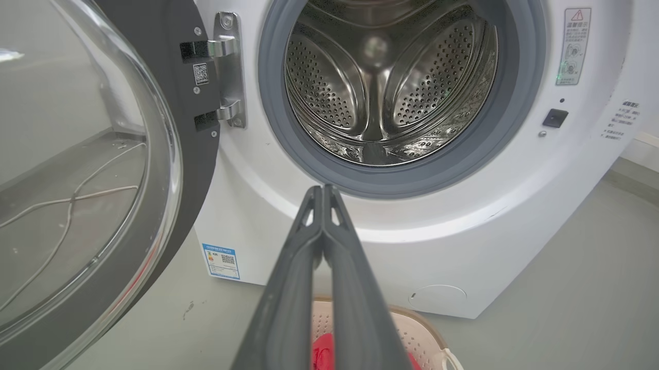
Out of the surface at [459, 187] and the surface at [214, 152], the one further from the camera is the surface at [459, 187].
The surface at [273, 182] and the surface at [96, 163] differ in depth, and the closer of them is the surface at [96, 163].
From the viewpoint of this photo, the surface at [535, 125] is 320mm away.
